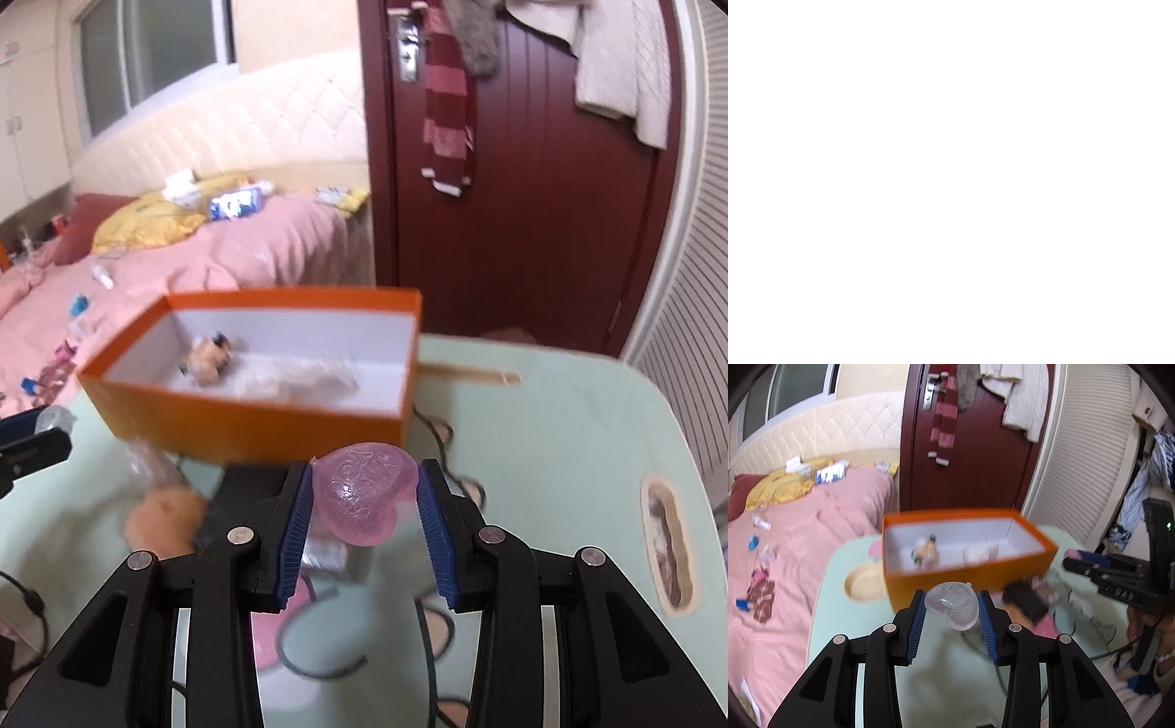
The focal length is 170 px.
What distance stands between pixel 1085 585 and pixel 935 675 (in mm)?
312

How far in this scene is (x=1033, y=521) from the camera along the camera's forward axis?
100.6cm

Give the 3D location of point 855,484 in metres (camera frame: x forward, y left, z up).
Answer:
(0.581, 0.381, 0.272)

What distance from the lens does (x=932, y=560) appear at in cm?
25.3

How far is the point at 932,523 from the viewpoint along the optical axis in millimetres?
272

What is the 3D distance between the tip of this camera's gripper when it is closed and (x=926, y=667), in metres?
0.086

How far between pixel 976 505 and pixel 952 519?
0.818 m

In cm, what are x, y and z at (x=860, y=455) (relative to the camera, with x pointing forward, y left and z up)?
(73.5, 48.3, 52.1)

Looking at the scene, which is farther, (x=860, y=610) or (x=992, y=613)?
(x=860, y=610)

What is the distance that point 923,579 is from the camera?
0.541 feet

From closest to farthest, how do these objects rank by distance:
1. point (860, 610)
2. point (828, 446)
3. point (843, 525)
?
point (860, 610), point (843, 525), point (828, 446)

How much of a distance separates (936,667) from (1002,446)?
3.332 ft

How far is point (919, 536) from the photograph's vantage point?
27.9cm

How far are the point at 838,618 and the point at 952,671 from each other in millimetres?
146

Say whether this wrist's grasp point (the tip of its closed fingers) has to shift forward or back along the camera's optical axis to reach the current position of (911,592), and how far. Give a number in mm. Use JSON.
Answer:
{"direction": "forward", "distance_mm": 43}

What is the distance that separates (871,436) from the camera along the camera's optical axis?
2.249ft

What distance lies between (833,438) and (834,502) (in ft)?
1.825

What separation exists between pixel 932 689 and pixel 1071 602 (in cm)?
24.2

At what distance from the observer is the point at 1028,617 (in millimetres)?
173

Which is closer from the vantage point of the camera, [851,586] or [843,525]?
[851,586]

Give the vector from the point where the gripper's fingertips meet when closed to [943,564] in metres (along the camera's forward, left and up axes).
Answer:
(0.135, 0.010, 0.015)

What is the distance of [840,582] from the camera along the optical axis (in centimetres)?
21.2

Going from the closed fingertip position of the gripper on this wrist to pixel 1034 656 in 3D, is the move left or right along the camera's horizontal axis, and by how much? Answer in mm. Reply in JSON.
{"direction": "right", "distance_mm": 34}

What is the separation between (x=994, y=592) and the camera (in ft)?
0.732

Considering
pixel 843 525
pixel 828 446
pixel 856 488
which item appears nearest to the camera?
pixel 843 525

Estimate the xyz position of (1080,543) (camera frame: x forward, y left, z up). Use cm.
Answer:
(62.2, -60.3, 3.7)

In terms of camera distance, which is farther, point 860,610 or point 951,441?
point 951,441
